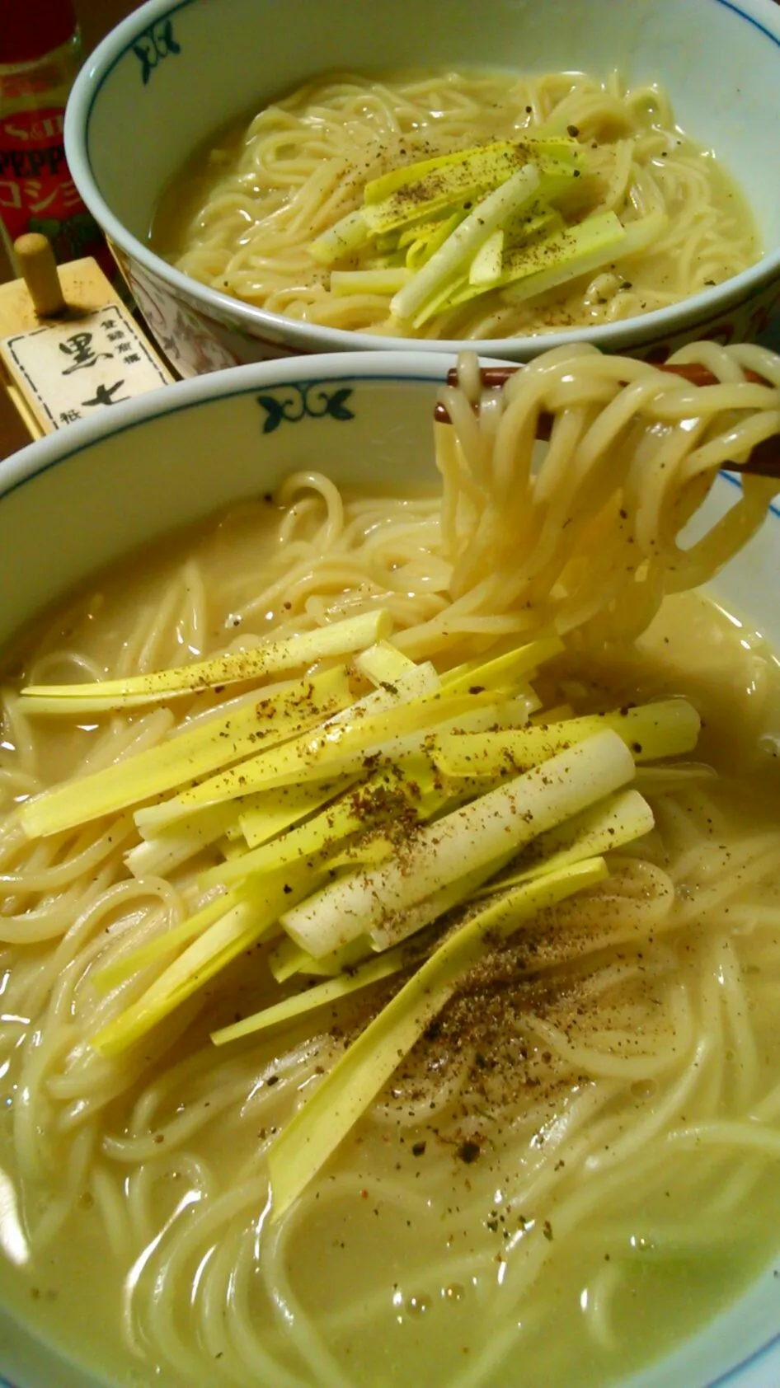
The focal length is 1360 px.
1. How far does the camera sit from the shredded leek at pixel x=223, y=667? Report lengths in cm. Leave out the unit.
22.0
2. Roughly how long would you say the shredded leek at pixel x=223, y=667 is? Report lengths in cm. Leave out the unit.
6.0
